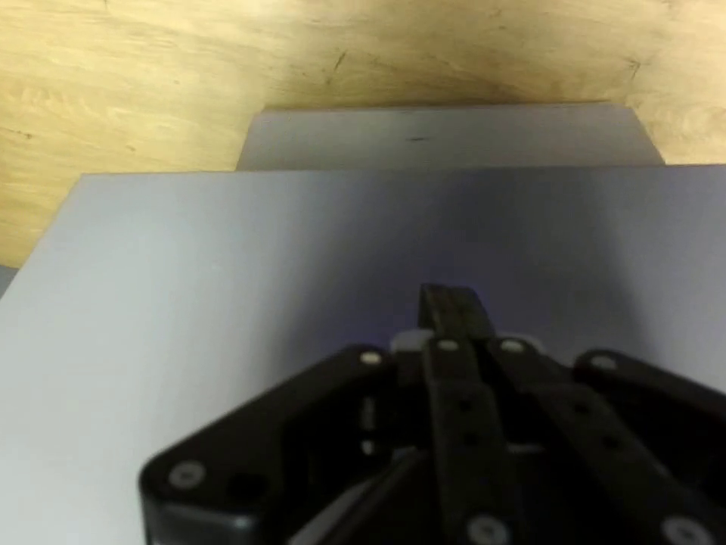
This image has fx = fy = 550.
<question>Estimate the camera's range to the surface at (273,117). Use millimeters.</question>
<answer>567mm</answer>
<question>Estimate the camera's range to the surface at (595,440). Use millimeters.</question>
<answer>91mm</answer>
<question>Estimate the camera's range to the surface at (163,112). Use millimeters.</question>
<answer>616mm</answer>
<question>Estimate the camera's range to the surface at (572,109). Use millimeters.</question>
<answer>578mm</answer>
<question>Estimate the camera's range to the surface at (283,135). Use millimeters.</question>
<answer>545mm</answer>
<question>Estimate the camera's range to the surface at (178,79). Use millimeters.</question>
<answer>587mm</answer>
